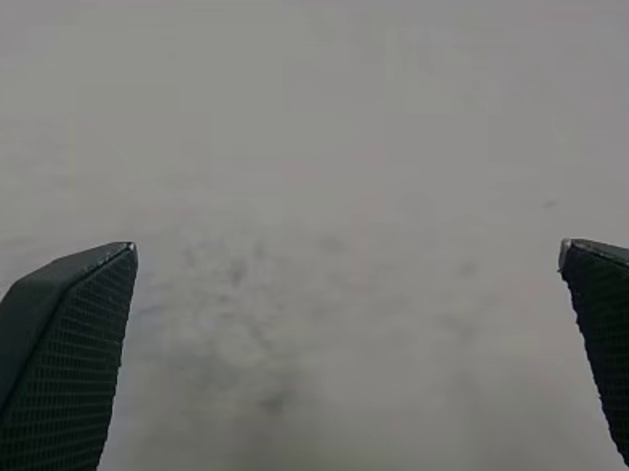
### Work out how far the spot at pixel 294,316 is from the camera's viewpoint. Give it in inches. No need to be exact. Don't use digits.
Seven inches

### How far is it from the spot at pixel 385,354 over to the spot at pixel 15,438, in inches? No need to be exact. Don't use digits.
Five inches

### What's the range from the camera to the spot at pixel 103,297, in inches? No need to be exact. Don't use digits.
Three inches

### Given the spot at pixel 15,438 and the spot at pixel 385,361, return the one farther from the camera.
The spot at pixel 385,361

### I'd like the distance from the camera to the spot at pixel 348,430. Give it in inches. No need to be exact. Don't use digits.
Six inches

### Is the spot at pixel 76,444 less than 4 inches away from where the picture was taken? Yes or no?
Yes

